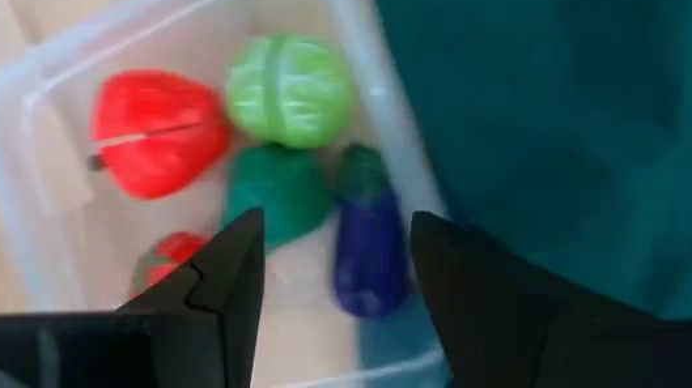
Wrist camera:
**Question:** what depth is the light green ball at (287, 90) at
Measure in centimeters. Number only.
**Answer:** 16.5

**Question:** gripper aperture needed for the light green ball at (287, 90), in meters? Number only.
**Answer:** 0.052

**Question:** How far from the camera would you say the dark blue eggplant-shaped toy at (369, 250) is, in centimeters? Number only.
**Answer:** 17.4

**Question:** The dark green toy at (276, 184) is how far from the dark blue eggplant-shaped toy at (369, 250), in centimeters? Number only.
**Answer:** 4.6

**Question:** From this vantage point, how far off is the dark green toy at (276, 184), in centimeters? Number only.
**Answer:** 17.3

